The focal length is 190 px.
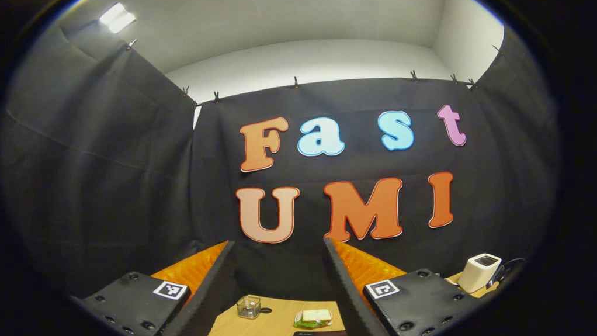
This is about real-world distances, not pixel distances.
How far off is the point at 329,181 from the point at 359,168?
0.135 m

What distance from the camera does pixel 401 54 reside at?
156.8 centimetres

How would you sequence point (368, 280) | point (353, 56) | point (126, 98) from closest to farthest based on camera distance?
point (368, 280)
point (126, 98)
point (353, 56)

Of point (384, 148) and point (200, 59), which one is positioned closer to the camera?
point (384, 148)

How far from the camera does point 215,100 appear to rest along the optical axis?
1.006m

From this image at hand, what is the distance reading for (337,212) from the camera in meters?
0.686

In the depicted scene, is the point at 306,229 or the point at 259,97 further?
the point at 259,97

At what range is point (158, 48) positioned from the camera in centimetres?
136.8

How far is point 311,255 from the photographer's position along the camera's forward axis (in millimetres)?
676

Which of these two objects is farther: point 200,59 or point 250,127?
point 200,59

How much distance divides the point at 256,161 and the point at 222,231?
1.323 ft

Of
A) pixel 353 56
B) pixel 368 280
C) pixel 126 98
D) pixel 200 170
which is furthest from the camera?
pixel 353 56

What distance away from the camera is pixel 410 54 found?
5.110ft

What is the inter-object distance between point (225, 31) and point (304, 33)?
95.6 cm

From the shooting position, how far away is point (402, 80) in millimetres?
847

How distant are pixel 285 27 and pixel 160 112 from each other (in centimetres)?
187.3

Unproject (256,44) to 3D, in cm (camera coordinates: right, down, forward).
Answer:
(-47.4, -176.0, 179.3)

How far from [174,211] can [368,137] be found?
0.915 m

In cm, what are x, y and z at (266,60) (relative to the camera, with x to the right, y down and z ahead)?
(-33.2, -138.1, 174.0)

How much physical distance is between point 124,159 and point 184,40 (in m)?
2.160

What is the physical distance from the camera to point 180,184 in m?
0.719

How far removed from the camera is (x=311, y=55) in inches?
66.41

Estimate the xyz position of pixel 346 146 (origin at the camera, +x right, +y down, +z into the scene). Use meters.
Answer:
(0.204, -0.101, 0.764)
